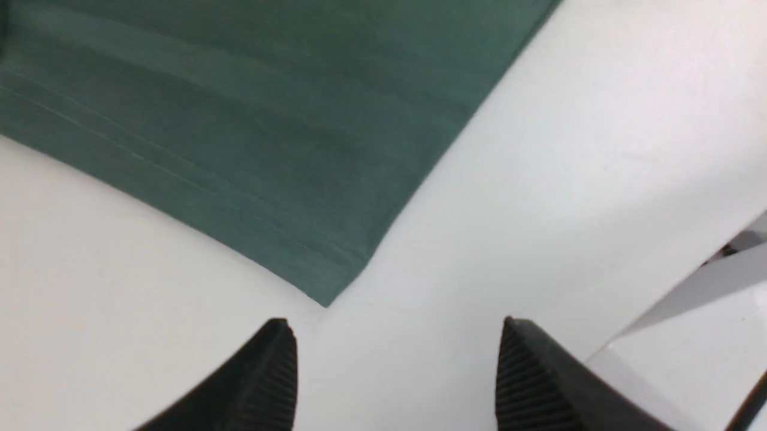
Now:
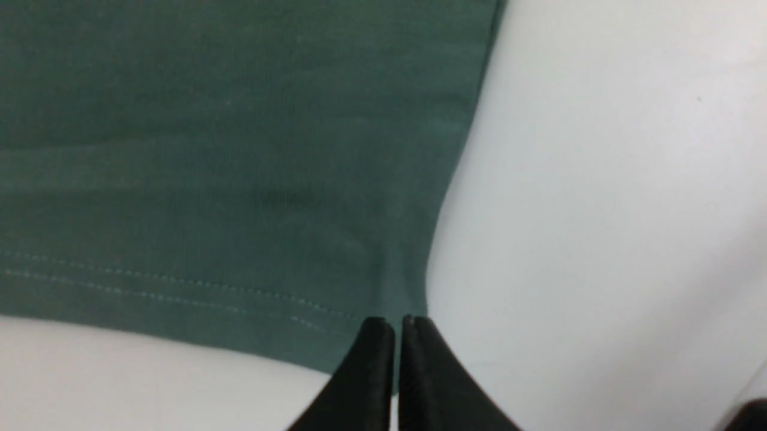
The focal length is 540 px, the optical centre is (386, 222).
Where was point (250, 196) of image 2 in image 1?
[299, 125]
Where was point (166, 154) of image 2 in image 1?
[251, 72]
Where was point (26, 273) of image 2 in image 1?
[82, 120]
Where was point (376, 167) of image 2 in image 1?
[399, 137]
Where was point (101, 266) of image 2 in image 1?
[152, 137]
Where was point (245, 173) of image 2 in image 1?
[304, 107]
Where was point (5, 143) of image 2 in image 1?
[126, 15]
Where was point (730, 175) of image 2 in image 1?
[614, 221]
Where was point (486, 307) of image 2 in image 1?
[430, 263]
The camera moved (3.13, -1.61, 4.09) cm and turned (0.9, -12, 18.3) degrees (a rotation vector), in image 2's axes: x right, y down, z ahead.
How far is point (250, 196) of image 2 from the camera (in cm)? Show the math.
Same point in image 1: (299, 125)
Lens distortion: small
With the camera's turn undone = (299, 125) rotated by (-0.9, 12, -18.3) degrees = (387, 149)
Shift in x = 387 − 250 = 137 px
Pixels from centre = 387 − 386 = 1 px
Depth = (focal length × move right − pixels from centre × move ahead) / shift = (540 × 3.13 − 1 × 4.09) / 137 = (1690.2 − 4.09) / 137 = 1686.11 / 137 = 12.3 cm
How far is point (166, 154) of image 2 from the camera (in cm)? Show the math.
Same point in image 1: (251, 72)
Lens distortion: small
With the camera's turn undone = (251, 72) rotated by (-0.9, 12, -18.3) degrees = (328, 117)
Shift in x = 328 − 166 = 162 px
Pixels from centre = 328 − 386 = -58 px
Depth = (focal length × move right − pixels from centre × move ahead) / shift = (540 × 3.13 − (-58) × 4.09) / 162 = (1690.2 − (-237.22)) / 162 = 1927.42 / 162 = 11.9 cm
